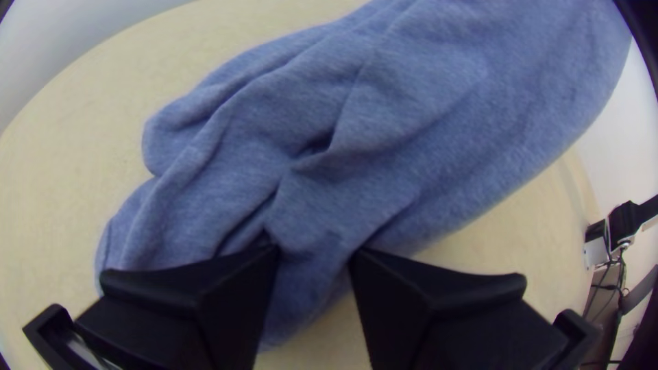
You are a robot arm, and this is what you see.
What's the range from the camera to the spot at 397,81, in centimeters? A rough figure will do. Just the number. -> 10
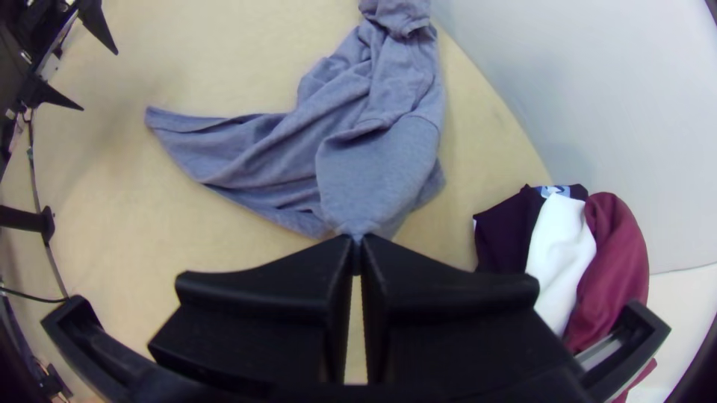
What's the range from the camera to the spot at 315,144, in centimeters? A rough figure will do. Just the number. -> 25
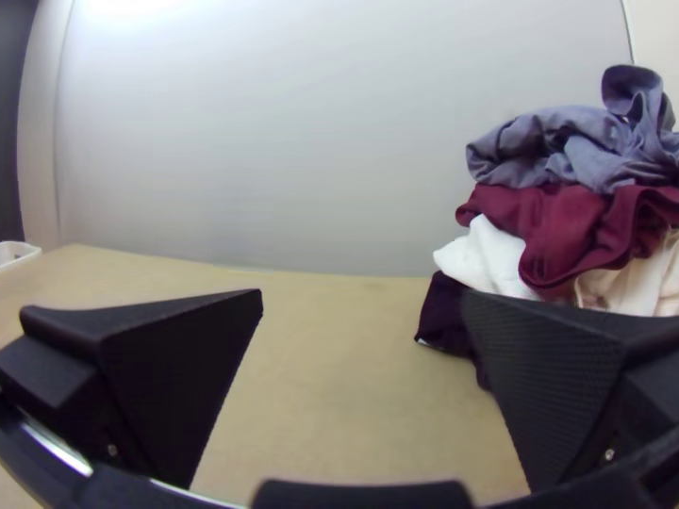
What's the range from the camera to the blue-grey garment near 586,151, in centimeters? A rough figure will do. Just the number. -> 18
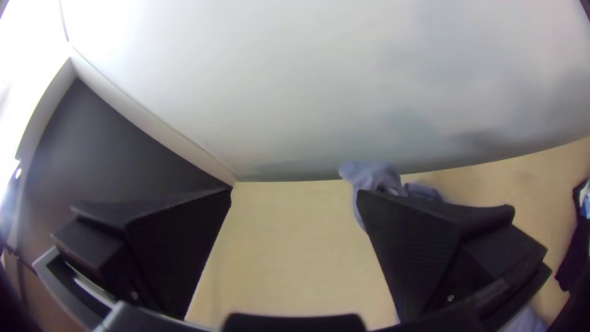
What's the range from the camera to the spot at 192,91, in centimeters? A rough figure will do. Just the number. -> 61
